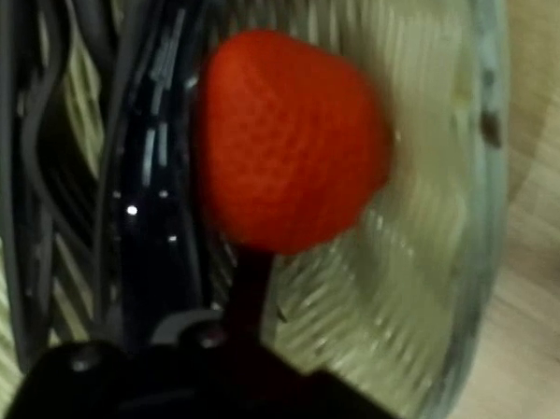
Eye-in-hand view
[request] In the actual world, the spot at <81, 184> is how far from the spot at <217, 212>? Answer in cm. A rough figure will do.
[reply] Looks like 6 centimetres.
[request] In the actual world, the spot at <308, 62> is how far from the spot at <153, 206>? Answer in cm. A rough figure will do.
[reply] Looks like 4 centimetres.
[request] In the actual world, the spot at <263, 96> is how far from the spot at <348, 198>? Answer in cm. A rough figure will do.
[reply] Looks like 3 centimetres.
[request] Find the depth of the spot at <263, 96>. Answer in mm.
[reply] Somewhere near 131 millimetres.
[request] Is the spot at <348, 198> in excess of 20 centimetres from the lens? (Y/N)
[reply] N
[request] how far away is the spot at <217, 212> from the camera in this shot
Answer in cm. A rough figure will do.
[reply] Close to 14 centimetres.
